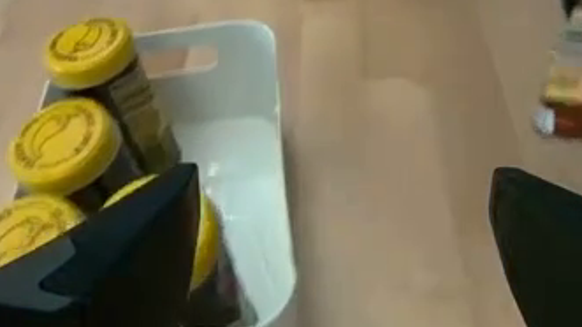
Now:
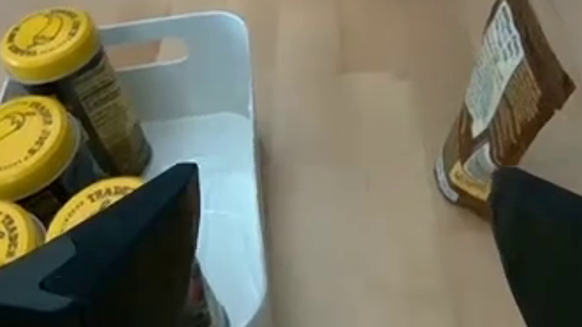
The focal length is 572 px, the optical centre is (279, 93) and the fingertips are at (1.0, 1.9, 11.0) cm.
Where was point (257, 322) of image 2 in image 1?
[284, 316]
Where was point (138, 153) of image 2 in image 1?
[169, 155]
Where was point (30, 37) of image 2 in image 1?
[72, 44]
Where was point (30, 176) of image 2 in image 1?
[76, 173]
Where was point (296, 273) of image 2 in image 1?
[324, 270]
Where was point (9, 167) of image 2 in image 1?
[56, 165]
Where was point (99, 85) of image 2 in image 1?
[134, 90]
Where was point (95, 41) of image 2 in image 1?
[131, 48]
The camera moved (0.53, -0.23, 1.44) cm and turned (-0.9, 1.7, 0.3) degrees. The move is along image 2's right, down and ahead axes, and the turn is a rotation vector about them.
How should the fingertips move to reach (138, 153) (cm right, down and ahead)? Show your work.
Match in image 1: (169, 155)
Lens distortion: small
Corrected for the turn = (169, 155) rotated by (0.9, -1.7, -0.3) degrees = (152, 147)
Shift in x = 152 - 138 = 14 px
Pixels from centre = 152 - 279 = -127 px
Depth = (focal length × move right - pixels from centre × move ahead) / shift = (572 × 0.53 - (-127) × 1.44) / 14 = (303.16 - (-182.88)) / 14 = 486.04 / 14 = 34.7 cm
Right of the camera = (x - centre x) × depth / focal length = (138 - 279) × 34.7 / 572 = -8.6 cm
Down from the camera = (y - centre y) × depth / focal length = (153 - 93) × 34.7 / 572 = 3.6 cm
Offset = (right, down, depth) - fingertips = (-8.6, 3.6, 34.7) - (1.0, 1.9, 11.0) = (-9.6, 1.7, 23.7) cm
Would closing now pinch that exact spot? no
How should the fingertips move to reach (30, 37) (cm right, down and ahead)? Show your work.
Match in image 1: (72, 44)
Lens distortion: small
Corrected for the turn = (72, 44) rotated by (0.9, -1.7, -0.3) degrees = (52, 35)
Shift in x = 52 - 30 = 22 px
Pixels from centre = 52 - 279 = -227 px
Depth = (focal length × move right - pixels from centre × move ahead) / shift = (572 × 0.53 - (-227) × 1.44) / 22 = (303.16 - (-326.88)) / 22 = 630.04 / 22 = 28.6 cm
Right of the camera = (x - centre x) × depth / focal length = (30 - 279) × 28.6 / 572 = -12.5 cm
Down from the camera = (y - centre y) × depth / focal length = (37 - 93) × 28.6 / 572 = -2.8 cm
Offset = (right, down, depth) - fingertips = (-12.5, -2.8, 28.6) - (1.0, 1.9, 11.0) = (-13.5, -4.7, 17.6) cm
Would closing now pinch that exact spot? no
